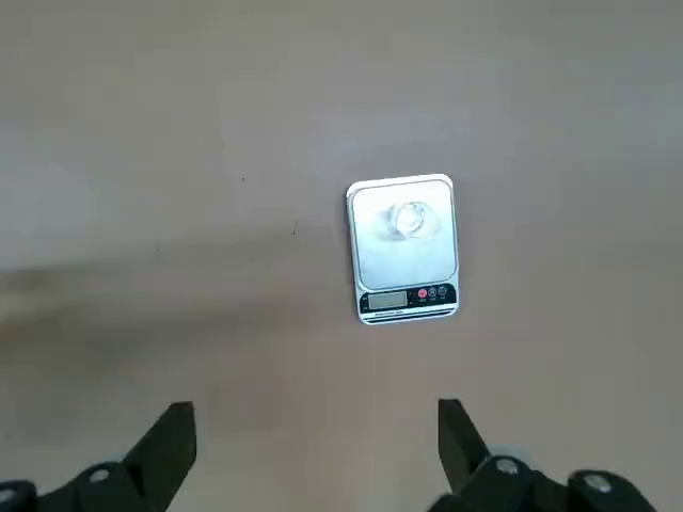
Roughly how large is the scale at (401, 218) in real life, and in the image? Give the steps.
Actual span ≈ 20.1 cm
Opposite edges: (398, 178), (411, 319)
Span in pixels = sqrt((411 - 398)^2 + (319 - 178)^2) = 142 px
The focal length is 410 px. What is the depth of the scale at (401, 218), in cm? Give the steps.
Distance = focal length * actual span / span in pixels = 410 * 20.1 / 142 = 58.0 cm
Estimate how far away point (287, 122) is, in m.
0.560
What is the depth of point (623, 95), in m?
0.580
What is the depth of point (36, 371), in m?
0.593
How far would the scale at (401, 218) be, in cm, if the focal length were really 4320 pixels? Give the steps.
Distance = focal length * actual span / span in pixels = 4320 * 20.1 / 142 = 611.5 cm
